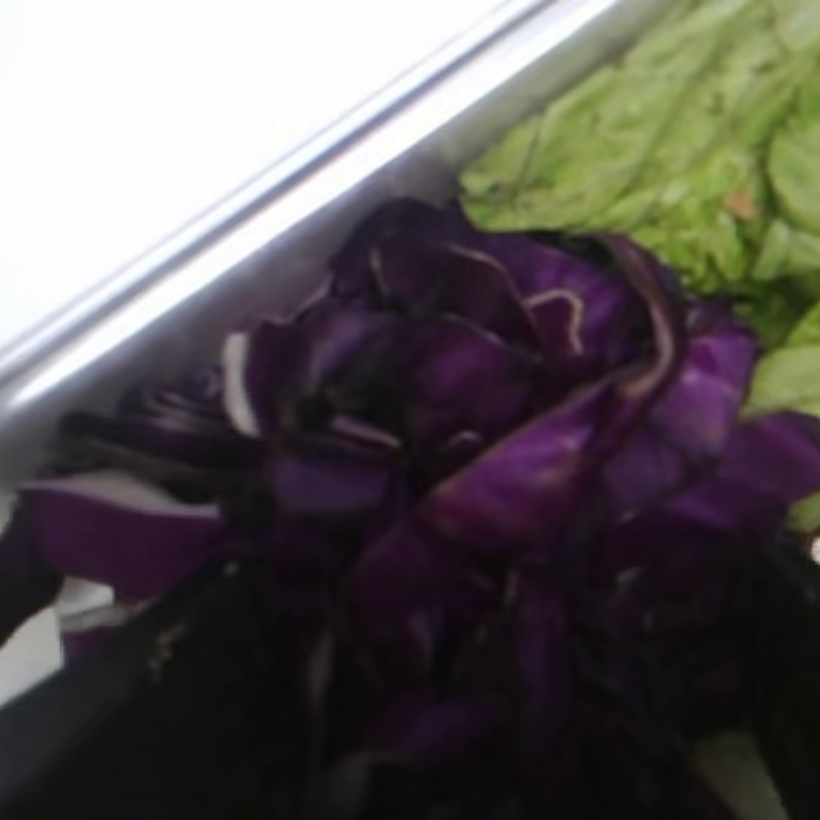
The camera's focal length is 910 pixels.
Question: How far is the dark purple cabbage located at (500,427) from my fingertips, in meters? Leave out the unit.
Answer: 0.025

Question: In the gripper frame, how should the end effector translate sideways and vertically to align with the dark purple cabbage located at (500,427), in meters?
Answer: 0.001 left, 0.023 up

